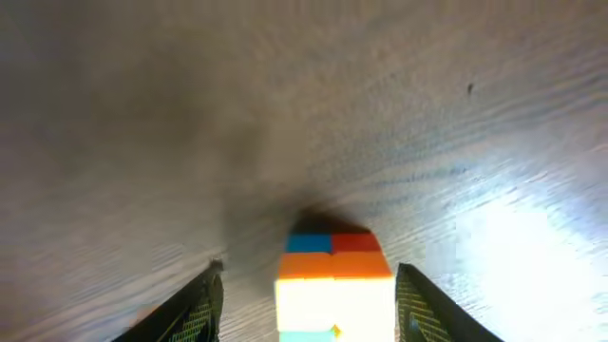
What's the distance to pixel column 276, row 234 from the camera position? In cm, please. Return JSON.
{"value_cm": 17.6}
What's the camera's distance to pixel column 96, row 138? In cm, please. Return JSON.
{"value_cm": 17.1}
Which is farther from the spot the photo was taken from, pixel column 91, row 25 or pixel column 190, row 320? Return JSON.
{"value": "pixel column 91, row 25"}
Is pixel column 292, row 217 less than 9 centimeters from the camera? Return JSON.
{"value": false}
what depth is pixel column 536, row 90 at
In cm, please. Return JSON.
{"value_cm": 15.5}
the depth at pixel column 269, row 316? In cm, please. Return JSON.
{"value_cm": 18.6}
